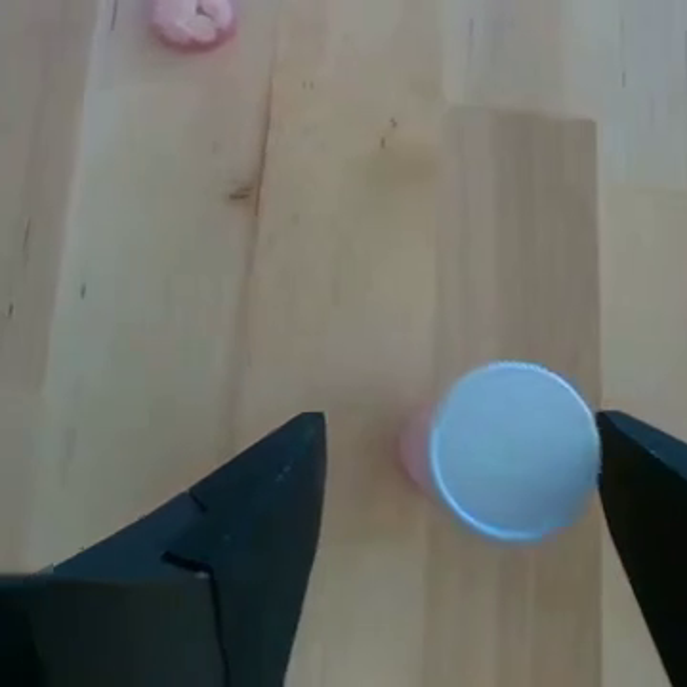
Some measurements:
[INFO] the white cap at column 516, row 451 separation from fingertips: 0.7 cm.
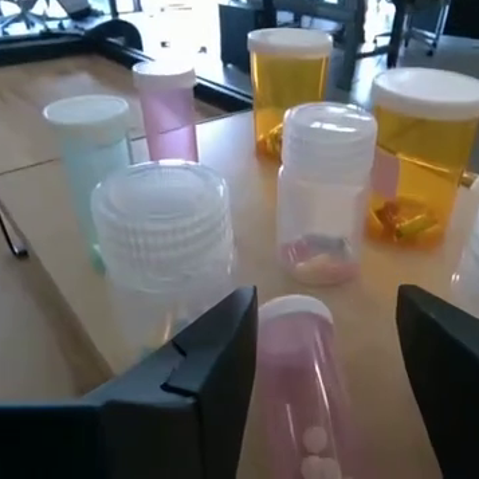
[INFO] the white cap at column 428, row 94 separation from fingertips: 9.4 cm.
